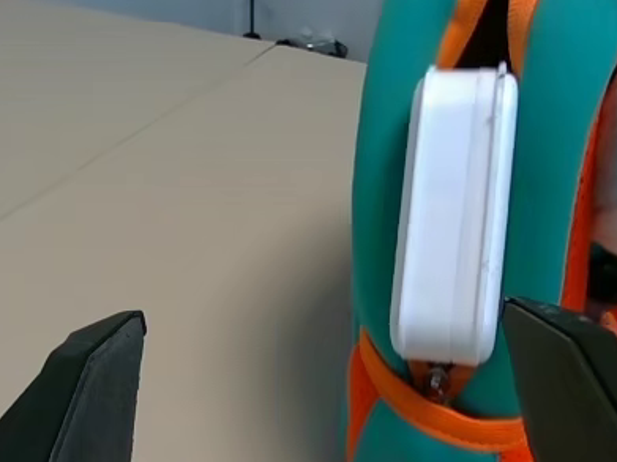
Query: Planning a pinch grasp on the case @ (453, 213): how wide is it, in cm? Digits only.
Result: 3.0
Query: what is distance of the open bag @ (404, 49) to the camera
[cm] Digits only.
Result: 20.6
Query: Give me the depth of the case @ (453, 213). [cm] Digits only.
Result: 17.9
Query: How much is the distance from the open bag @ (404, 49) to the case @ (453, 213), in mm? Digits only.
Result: 65
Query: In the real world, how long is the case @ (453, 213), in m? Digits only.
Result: 0.087
